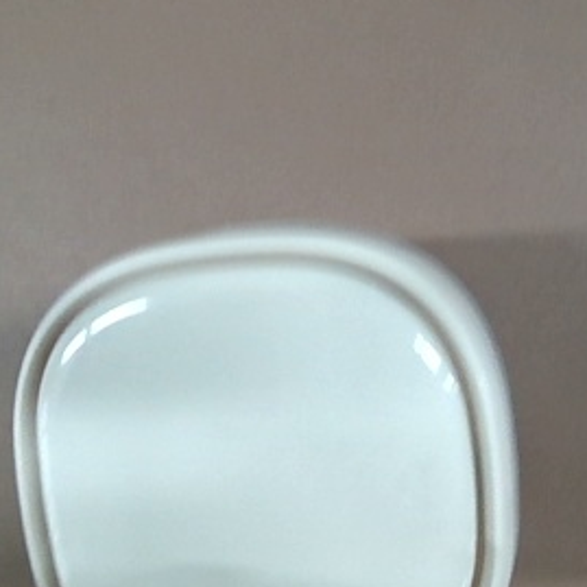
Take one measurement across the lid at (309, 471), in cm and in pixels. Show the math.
True size ≈ 12.8 cm
Edges: (19, 481), (514, 464)
Size in pixels = √((514 - 19)² + (481 - 464)²) = 495 px
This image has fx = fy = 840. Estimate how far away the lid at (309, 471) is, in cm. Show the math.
Depth = focal length × true size / size in pixels = 840 × 12.8 / 495 = 21.7 cm
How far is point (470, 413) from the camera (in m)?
0.21
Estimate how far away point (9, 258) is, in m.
0.36
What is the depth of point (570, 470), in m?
0.34
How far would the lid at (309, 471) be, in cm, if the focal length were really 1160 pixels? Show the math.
Depth = focal length × true size / size in pixels = 1160 × 12.8 / 495 = 30.0 cm
